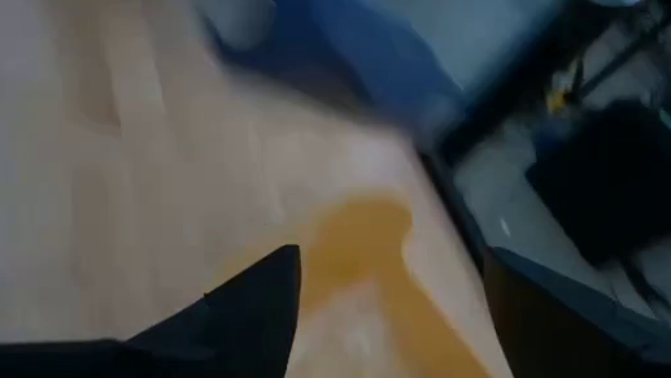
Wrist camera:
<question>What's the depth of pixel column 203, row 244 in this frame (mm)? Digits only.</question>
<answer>366</answer>
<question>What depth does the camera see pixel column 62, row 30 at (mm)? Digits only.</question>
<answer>430</answer>
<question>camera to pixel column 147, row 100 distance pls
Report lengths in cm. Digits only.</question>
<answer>42.6</answer>
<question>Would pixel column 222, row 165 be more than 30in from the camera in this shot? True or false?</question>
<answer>False.</answer>
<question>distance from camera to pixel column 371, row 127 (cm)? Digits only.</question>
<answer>55.1</answer>
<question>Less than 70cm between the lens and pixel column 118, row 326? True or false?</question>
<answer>True.</answer>
